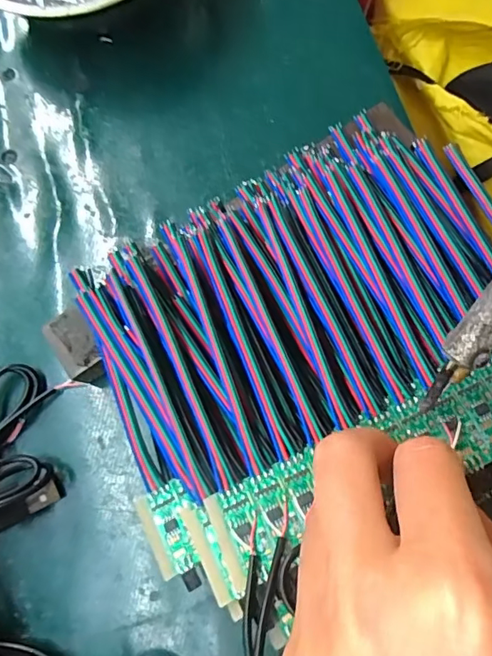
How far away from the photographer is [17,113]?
0.274 metres

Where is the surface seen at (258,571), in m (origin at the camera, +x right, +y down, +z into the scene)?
(0.005, 0.083, 0.172)

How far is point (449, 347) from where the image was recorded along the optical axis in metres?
0.153

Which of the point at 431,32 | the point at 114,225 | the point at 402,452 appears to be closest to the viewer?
the point at 402,452

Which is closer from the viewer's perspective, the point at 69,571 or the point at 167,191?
the point at 69,571

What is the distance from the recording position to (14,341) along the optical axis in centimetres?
24.3

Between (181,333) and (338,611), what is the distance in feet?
0.397

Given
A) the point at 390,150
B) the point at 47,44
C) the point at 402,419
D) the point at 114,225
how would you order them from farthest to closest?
the point at 47,44
the point at 114,225
the point at 390,150
the point at 402,419

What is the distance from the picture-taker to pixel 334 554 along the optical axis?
0.114 meters

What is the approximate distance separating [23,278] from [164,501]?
0.126 meters

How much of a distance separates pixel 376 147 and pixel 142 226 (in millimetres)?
119

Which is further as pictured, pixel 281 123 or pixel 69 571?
pixel 281 123

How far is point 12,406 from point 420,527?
191 mm

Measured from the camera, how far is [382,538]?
11.2 centimetres

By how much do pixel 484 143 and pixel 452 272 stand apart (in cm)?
73.1

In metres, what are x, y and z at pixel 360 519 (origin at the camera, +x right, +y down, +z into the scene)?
(0.028, 0.045, 0.116)

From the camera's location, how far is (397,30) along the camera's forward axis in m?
0.890

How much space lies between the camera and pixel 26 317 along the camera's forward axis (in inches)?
9.65

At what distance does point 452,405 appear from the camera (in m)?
0.178

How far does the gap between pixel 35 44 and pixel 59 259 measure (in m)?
0.134

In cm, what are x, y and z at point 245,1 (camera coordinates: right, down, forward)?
(0.0, -19.3, 28.6)

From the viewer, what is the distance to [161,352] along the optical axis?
0.655ft
